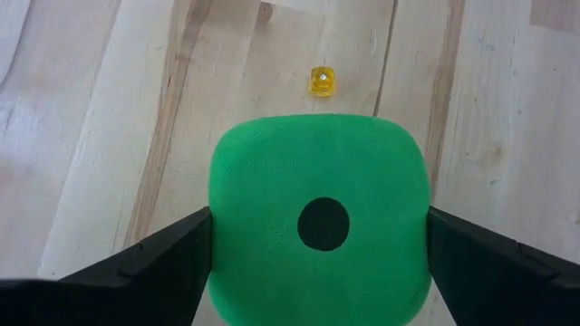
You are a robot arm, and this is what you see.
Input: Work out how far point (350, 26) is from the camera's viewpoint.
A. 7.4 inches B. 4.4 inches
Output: A
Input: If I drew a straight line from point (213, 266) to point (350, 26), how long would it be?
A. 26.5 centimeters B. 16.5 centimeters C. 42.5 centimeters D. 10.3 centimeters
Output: B
